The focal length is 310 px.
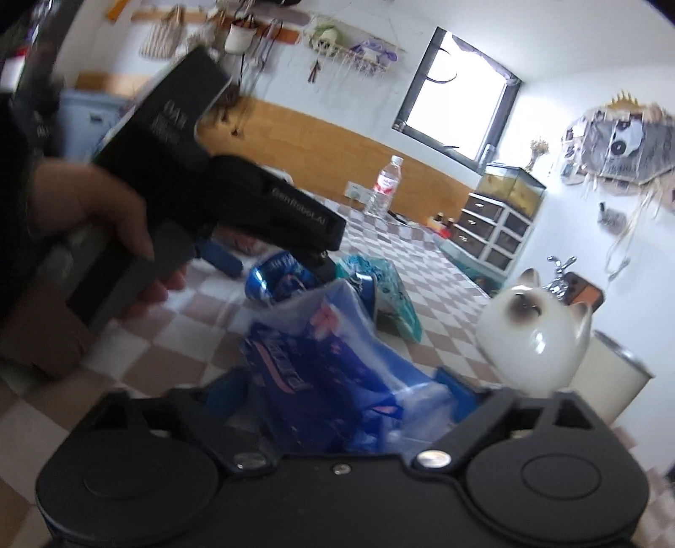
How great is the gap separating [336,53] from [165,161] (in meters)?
1.698

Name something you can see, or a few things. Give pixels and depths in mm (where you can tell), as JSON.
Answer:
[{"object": "can", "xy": [274, 278], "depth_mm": 220}, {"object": "crumpled blue plastic wrapper", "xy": [329, 358]}]

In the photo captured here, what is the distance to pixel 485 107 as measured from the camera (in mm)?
1610

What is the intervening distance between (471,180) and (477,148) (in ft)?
0.803

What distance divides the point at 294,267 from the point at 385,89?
1.672m

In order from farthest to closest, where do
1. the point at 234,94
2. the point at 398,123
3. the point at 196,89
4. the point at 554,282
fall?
the point at 398,123, the point at 234,94, the point at 554,282, the point at 196,89

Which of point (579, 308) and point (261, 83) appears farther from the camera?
point (261, 83)

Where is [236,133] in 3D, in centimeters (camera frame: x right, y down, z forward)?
(-58.2, -85.3, 146.1)

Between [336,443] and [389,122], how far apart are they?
1765mm

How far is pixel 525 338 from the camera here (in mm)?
303

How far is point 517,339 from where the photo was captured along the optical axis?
31.0cm

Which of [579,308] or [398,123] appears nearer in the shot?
[579,308]

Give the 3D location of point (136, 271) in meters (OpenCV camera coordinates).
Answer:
(-0.107, -0.011, 0.137)

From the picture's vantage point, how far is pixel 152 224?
5.27 inches

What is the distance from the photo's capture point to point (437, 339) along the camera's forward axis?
1.109 ft

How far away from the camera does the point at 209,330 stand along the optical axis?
0.630ft

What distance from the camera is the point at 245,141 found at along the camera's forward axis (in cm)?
148.6

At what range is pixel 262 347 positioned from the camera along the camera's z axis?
138 millimetres
